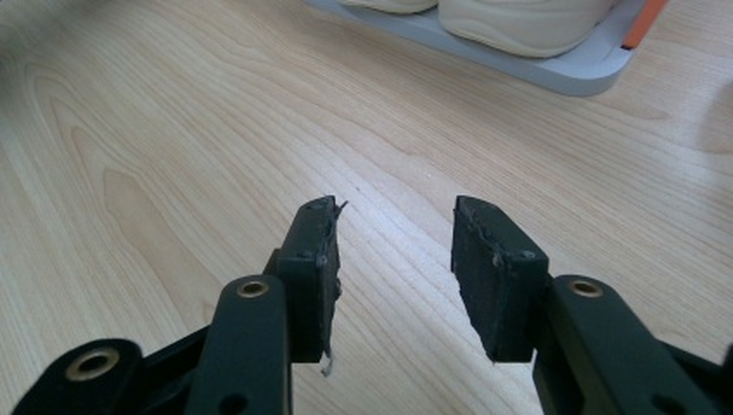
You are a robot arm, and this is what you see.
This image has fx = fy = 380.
Prompt: Checking: how far is the spot at pixel (x=137, y=260) from the spot at pixel (x=410, y=73)?
A) 11 centimetres B) 19 centimetres
Response: B

Prompt: Estimate the distance between the camera and the cream shoe toes at (x=509, y=21).
A) 18 centimetres B) 33 centimetres
Response: A

Prompt: Please compute the straight-line distance between the spot at pixel (x=654, y=237) and the cream shoe toes at (x=509, y=21).
A) 6 centimetres B) 12 centimetres C) 24 centimetres
Response: B

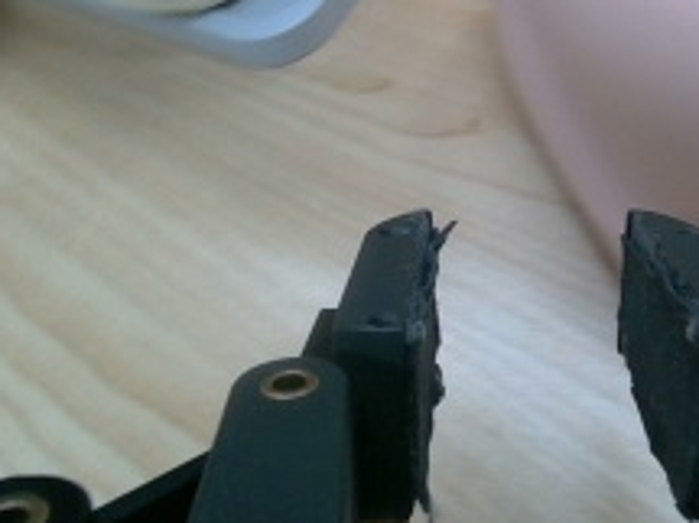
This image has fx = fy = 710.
Prompt: Checking: how far is the spot at pixel (x=492, y=482) from the spot at pixel (x=668, y=222)?
A) 20 centimetres B) 5 centimetres C) 13 centimetres D) 8 centimetres
Response: D

Prompt: Estimate the distance between the camera and the spot at pixel (x=147, y=183).
A) 70 centimetres B) 13 centimetres C) 40 centimetres D) 23 centimetres
Response: D

Prompt: Please compute the straight-line distance between the spot at pixel (x=619, y=14) and the spot at pixel (x=147, y=183).
A) 25 centimetres B) 9 centimetres C) 15 centimetres
Response: C

